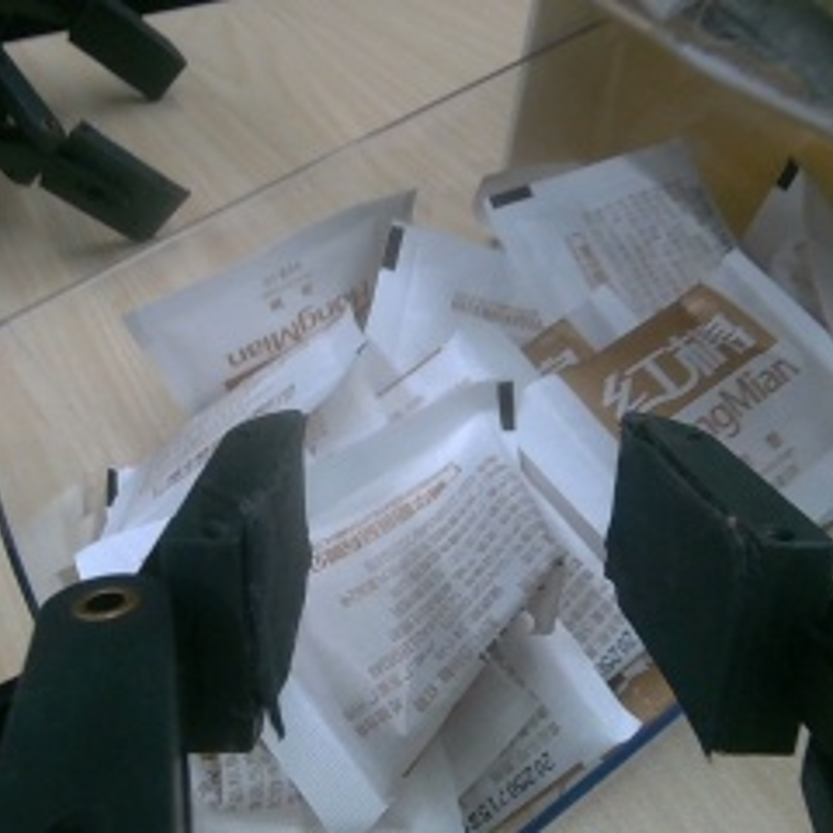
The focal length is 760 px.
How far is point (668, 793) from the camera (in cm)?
15.0
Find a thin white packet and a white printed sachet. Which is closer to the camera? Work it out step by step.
Thin white packet: at (616, 223), depth ≈ 16.6 cm
White printed sachet: at (435, 546), depth ≈ 12.1 cm
Comparison: 12.1 < 16.6
Closer: white printed sachet
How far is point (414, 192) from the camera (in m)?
0.165
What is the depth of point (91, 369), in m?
0.161
